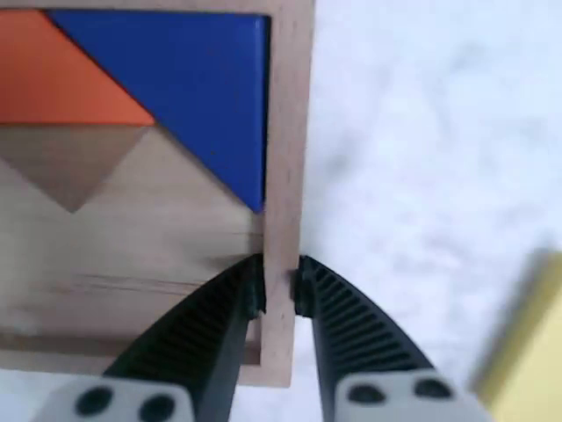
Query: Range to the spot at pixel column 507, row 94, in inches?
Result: Roughly 3.5 in.
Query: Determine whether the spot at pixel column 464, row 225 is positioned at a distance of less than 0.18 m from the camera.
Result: Yes.
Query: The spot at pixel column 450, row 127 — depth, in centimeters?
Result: Roughly 9.2 cm.
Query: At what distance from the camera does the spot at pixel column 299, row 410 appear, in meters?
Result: Roughly 0.137 m.
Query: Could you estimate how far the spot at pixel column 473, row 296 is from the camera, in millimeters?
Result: Roughly 114 mm.
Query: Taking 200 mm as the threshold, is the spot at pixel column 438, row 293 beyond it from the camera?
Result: No.
